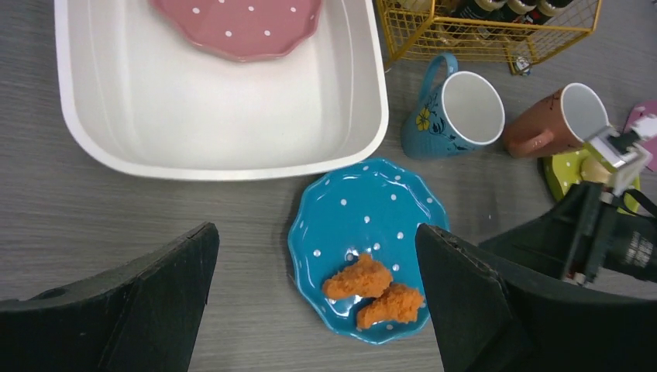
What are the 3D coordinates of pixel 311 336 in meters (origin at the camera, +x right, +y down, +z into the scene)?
(-0.018, 0.153, 0.341)

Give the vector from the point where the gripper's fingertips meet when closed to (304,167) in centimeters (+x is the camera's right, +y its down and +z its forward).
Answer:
(-1.8, -3.5, 14.2)

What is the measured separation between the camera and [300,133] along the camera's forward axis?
1.247 feet

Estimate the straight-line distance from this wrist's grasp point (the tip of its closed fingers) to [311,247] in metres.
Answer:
0.206

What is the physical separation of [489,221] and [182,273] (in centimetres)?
43.4

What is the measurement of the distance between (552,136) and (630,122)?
0.334 metres

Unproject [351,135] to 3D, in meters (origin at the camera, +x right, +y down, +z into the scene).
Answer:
(0.025, -0.056, 0.366)

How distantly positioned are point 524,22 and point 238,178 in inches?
16.49

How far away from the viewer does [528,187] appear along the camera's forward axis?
0.487 m

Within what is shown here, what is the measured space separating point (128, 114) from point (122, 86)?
29mm

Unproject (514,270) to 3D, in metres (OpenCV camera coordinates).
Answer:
(0.050, 0.023, 0.090)

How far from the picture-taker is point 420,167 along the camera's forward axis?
16.94 inches

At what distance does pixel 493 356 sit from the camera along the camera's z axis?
0.277 feet

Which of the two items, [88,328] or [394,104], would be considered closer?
[88,328]

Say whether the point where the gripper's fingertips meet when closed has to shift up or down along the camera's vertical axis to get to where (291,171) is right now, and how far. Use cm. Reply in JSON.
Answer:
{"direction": "up", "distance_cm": 3.1}

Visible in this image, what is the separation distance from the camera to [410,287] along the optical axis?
34.9cm

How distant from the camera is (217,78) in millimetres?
362

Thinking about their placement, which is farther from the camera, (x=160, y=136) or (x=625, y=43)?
(x=625, y=43)

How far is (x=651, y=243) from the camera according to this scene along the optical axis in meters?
0.293

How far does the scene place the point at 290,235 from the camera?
331 millimetres

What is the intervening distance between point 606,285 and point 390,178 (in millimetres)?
393

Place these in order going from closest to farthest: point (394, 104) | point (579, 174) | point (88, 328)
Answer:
point (88, 328)
point (394, 104)
point (579, 174)

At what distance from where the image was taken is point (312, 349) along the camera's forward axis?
1.111 ft

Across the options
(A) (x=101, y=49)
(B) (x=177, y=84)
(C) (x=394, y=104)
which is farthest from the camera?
(C) (x=394, y=104)

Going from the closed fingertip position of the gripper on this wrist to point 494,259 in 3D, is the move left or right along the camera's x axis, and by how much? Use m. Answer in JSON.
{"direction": "right", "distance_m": 0.052}

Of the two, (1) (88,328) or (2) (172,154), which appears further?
(2) (172,154)

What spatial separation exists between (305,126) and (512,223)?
31.6 centimetres
